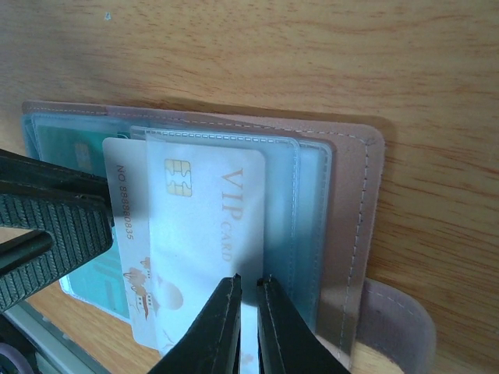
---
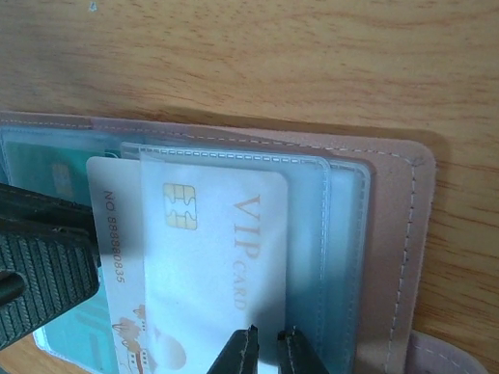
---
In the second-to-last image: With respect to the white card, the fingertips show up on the right side of the frame.
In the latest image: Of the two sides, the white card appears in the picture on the left.
